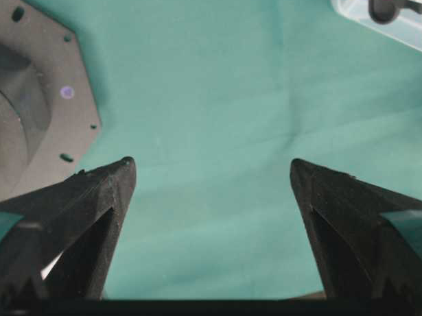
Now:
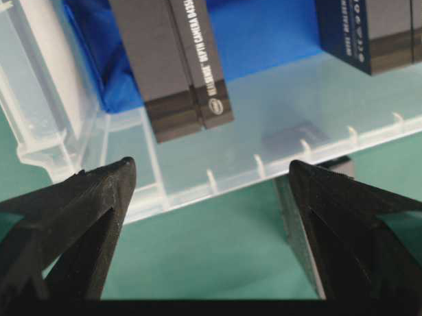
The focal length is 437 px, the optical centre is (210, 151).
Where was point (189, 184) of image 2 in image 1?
out of view
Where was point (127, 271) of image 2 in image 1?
hidden
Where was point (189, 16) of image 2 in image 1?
out of view
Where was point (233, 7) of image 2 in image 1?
out of view
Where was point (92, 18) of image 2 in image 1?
out of view
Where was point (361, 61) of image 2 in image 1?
out of view
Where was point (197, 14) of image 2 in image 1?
out of view
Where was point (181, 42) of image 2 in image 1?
out of view
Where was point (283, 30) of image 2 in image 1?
out of view
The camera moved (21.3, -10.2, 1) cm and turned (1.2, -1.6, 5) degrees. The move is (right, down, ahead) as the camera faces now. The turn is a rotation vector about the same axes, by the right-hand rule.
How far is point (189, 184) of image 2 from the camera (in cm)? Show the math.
In image 1: out of view, so can't triangulate
Estimated depth ≈ 26.1 cm
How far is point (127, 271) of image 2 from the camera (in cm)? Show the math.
In image 1: hidden, so can't triangulate
Estimated depth ≈ 45.7 cm
